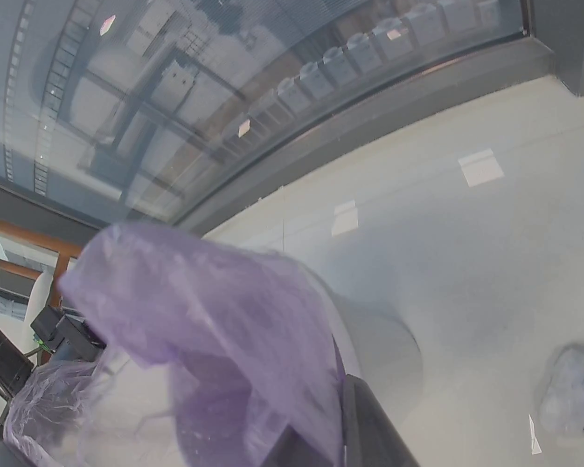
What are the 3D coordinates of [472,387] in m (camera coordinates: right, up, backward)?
(0.222, -0.196, -0.213)

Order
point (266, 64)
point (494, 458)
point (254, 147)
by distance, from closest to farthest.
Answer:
1. point (494, 458)
2. point (266, 64)
3. point (254, 147)

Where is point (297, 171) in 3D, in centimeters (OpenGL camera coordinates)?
(1.0, 14.0, -54.1)

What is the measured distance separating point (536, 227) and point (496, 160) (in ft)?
0.400

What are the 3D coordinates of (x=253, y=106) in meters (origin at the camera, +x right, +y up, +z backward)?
(-0.094, 0.285, -0.521)

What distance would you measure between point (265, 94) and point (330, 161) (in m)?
0.204

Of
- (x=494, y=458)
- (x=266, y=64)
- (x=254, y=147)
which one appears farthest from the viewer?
(x=254, y=147)

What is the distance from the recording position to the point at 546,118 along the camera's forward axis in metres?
0.232

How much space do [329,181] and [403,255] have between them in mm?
218

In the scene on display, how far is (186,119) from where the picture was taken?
1.789ft

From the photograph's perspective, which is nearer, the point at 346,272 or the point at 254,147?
the point at 346,272

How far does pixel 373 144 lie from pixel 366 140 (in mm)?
21

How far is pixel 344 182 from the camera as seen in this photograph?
44.8 centimetres

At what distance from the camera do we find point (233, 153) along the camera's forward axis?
2.103 feet

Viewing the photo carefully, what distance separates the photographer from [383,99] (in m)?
0.399

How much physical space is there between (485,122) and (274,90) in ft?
1.361

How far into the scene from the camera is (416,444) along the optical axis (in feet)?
0.753

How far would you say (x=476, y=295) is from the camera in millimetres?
248

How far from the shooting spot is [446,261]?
0.948 ft

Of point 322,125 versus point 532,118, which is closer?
point 532,118

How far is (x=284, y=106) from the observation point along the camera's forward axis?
0.520 meters

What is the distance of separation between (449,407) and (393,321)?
0.146 meters
